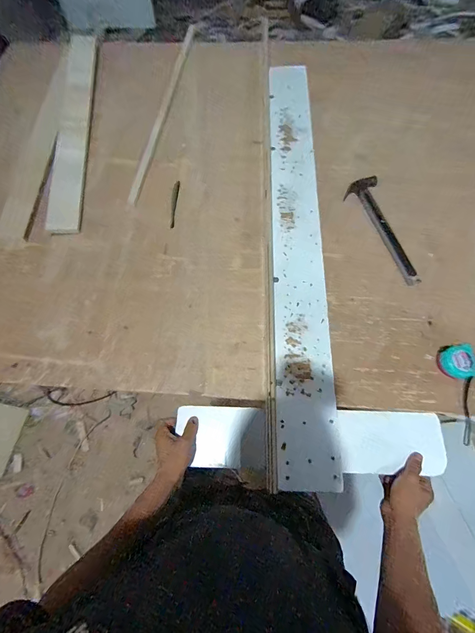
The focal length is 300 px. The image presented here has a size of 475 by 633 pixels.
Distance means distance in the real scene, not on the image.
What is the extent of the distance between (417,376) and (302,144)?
678 millimetres

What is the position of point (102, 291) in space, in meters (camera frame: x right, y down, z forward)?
(-0.332, -0.061, 0.727)

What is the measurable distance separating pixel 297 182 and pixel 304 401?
1.841ft

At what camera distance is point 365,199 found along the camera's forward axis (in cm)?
78.7

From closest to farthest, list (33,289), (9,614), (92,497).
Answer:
(9,614) → (33,289) → (92,497)

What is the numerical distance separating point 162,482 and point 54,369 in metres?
0.371

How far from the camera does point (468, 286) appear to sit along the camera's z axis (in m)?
0.683

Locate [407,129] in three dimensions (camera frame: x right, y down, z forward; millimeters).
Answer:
(516, -569, 897)

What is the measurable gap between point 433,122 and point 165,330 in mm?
992

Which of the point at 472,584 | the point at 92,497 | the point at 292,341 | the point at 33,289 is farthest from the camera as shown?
the point at 92,497

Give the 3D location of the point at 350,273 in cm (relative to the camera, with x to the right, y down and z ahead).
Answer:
(27.2, -10.3, 71.0)

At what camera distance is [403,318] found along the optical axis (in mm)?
677

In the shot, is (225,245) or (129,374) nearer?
(129,374)

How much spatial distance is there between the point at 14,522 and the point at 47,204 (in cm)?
134.0

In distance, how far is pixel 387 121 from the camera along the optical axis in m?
0.911

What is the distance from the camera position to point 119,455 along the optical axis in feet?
4.394

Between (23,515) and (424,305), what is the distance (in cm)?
171.7

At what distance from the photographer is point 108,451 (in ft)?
4.390

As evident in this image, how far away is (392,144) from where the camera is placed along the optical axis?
0.896 meters

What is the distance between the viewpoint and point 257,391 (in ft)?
2.083

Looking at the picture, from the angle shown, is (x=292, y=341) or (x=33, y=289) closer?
(x=292, y=341)

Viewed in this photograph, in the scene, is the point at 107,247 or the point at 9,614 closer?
the point at 9,614

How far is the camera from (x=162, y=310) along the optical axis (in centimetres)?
71.2
